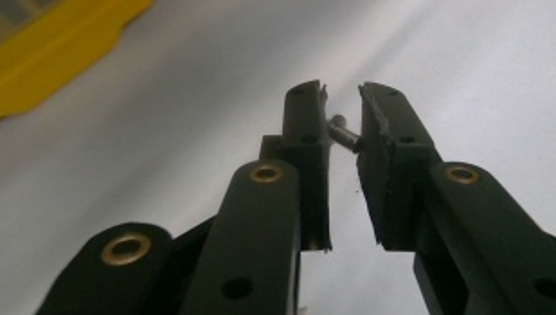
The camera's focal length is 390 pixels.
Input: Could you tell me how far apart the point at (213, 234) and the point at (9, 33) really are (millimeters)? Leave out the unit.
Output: 155
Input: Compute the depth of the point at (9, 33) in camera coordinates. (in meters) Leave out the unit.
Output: 0.168
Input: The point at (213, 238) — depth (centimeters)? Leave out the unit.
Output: 6.6
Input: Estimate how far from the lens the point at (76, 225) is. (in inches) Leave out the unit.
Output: 6.7
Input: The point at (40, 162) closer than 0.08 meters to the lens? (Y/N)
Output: N.
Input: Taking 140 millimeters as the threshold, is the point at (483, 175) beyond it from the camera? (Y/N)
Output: N.
